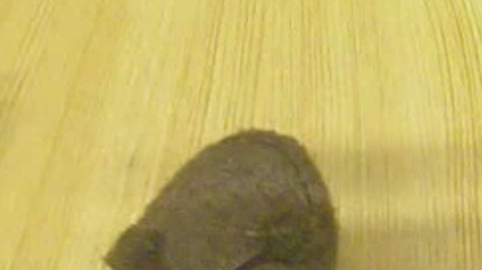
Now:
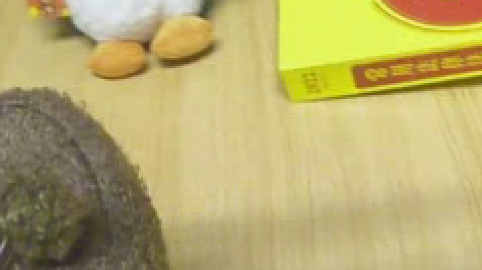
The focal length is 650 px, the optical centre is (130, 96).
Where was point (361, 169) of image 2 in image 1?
[321, 6]
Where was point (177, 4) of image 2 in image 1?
out of view
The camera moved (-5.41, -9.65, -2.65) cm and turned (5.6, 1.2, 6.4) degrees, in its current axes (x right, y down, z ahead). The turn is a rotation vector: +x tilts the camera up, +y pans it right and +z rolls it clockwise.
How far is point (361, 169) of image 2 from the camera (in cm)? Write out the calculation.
Match in image 1: (321, 6)
Lens distortion: too large to triangulate
Depth by eye ≈ 42.8 cm
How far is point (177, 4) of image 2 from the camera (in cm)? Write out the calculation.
Match in image 1: out of view, so can't triangulate
Depth by eye ≈ 54.0 cm
